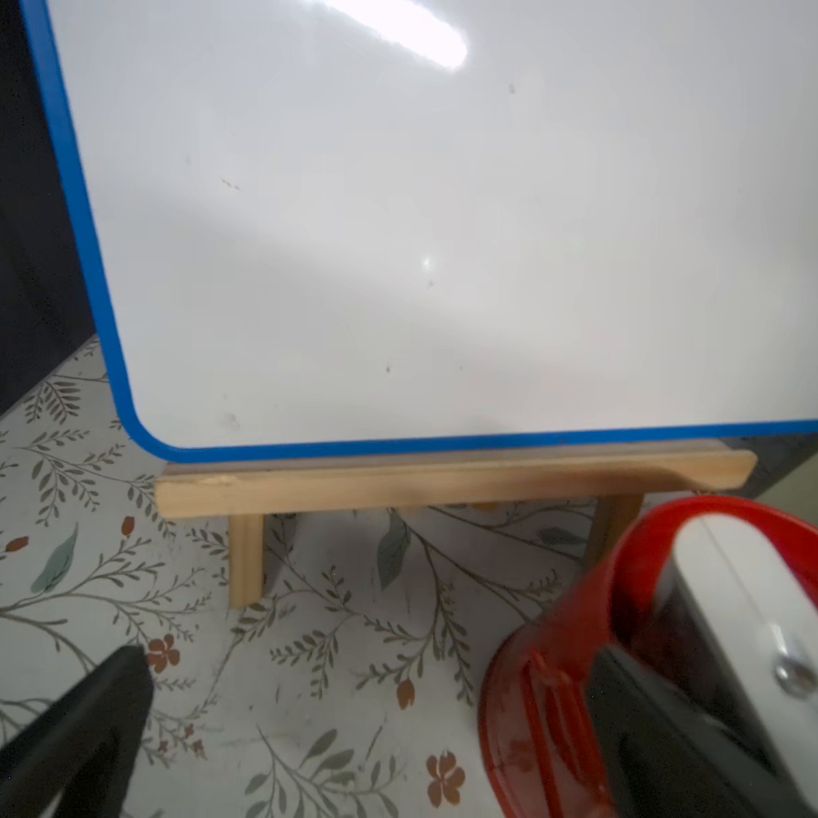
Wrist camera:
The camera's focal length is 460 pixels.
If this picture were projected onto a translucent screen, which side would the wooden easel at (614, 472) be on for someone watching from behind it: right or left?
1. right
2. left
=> 2.
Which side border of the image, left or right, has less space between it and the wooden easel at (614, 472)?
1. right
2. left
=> 1.
